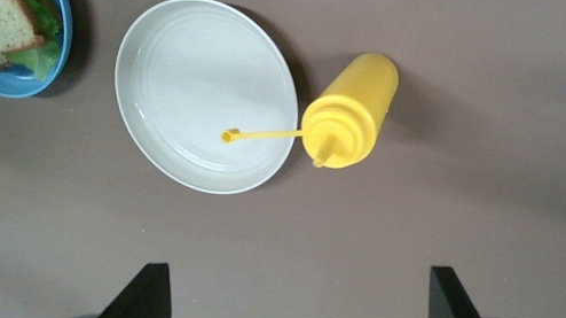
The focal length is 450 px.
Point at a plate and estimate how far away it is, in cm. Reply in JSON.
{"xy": [201, 72], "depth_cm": 44.1}
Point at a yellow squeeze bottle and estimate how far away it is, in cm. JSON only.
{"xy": [342, 123], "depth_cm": 27.1}
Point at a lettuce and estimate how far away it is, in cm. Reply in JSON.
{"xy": [40, 60], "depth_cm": 46.4}
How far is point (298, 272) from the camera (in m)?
0.496
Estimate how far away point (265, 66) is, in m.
0.416
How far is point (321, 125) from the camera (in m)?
0.270
